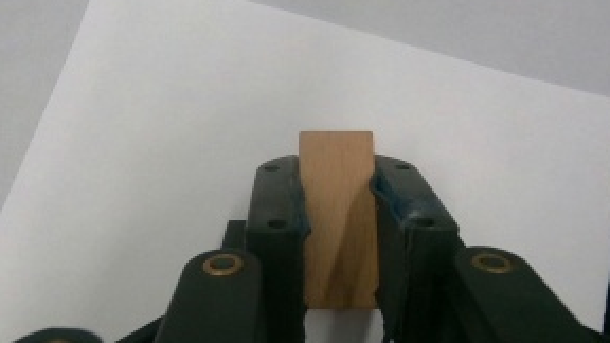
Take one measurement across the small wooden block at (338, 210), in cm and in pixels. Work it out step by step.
Physical size ≈ 3.8 cm
Opposite edges: (336, 133), (342, 308)
Size in the image = √((342 − 336)² + (308 − 133)²) = 175 px
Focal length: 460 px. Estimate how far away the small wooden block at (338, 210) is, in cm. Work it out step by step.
Distance = focal length × physical size ÷ size in the image = 460 × 3.8 ÷ 175 = 10.0 cm
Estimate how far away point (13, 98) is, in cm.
11.9
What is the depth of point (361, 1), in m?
0.125
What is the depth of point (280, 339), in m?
0.085
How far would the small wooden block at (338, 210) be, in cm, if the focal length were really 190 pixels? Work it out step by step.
Distance = focal length × physical size ÷ size in the image = 190 × 3.8 ÷ 175 = 4.1 cm
